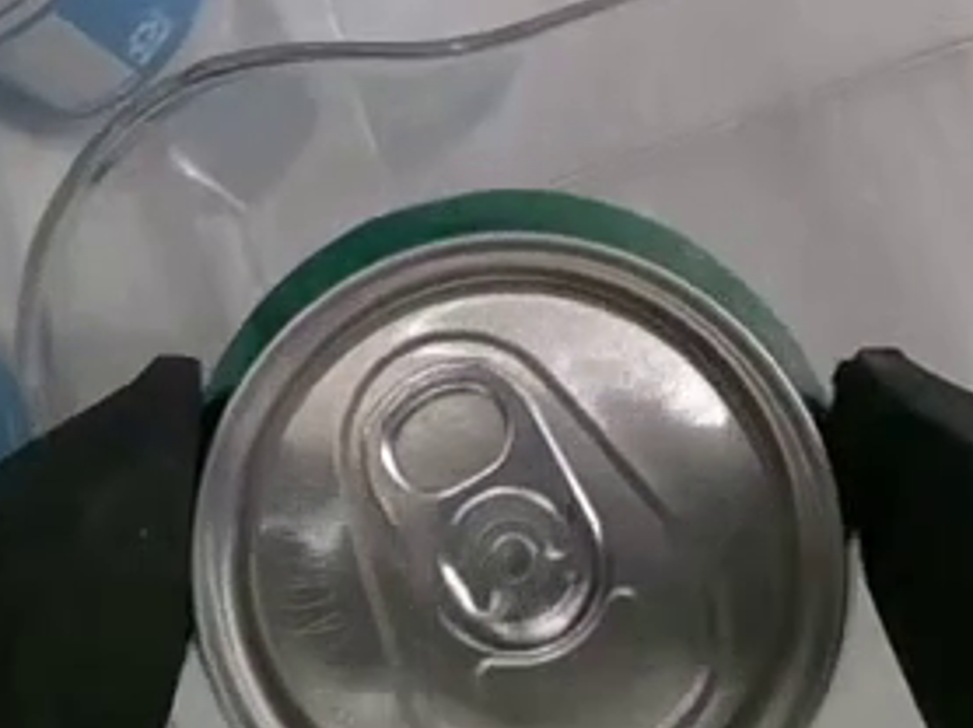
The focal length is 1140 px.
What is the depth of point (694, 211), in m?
0.22
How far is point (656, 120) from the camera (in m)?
0.22
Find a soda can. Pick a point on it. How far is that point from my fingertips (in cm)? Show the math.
Where the fingertips would meet: pixel (536, 396), depth ≈ 10.9 cm
Soda can: pixel (523, 575), depth ≈ 9.3 cm
Ahead = object depth - fingertip depth = 9.3 - 10.9 = -1.6 cm
Right of the fingertips ≈ -0.3 cm
Down from the fingertips ≈ 1.2 cm
Total distance = √(ahead² + right² + down²) = √((-1.6)² + (-0.3)² + 1.2²) = 2.0 cm
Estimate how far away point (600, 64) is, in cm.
22.5
